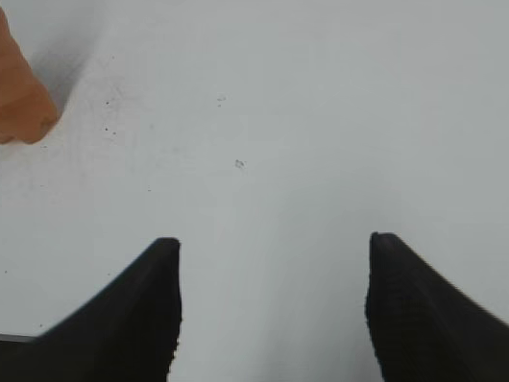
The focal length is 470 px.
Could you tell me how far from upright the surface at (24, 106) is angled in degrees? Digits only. 1
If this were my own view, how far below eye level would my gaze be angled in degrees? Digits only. 56
